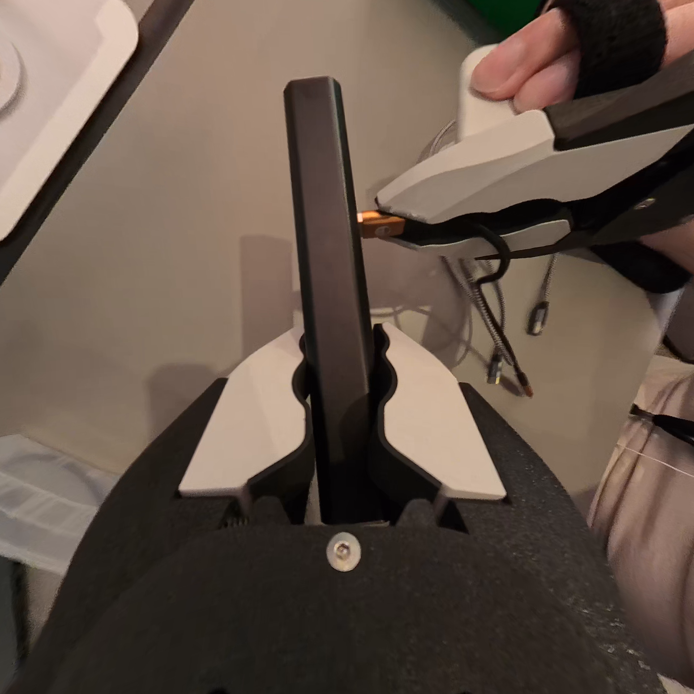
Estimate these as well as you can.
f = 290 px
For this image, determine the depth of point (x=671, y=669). Approx. 269 millimeters
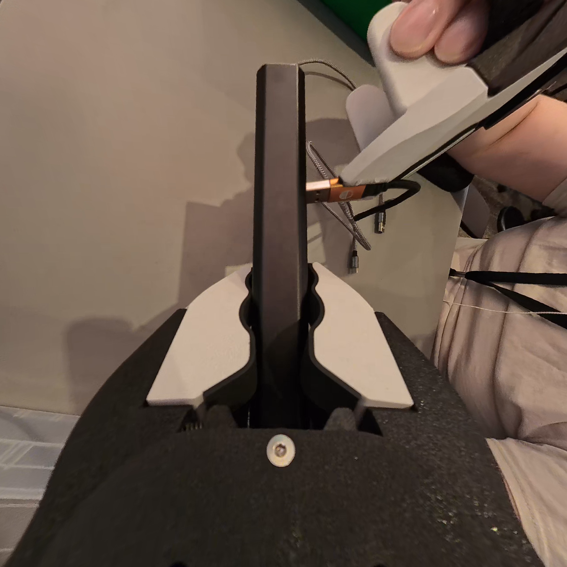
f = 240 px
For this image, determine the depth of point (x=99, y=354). Approx. 219 millimeters
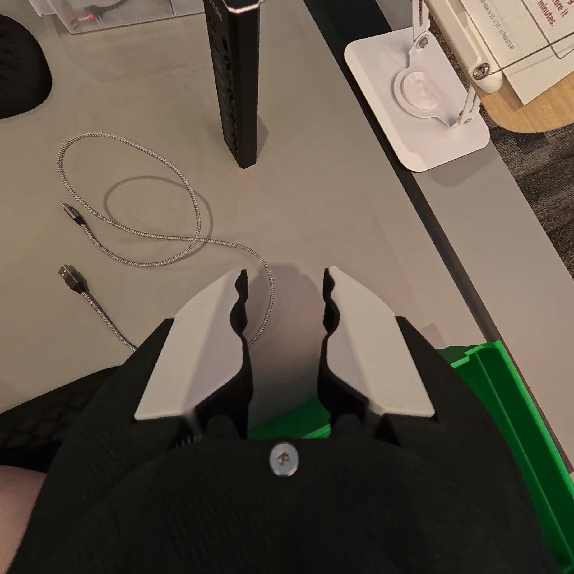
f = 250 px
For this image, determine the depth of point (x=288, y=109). Approx. 344 millimeters
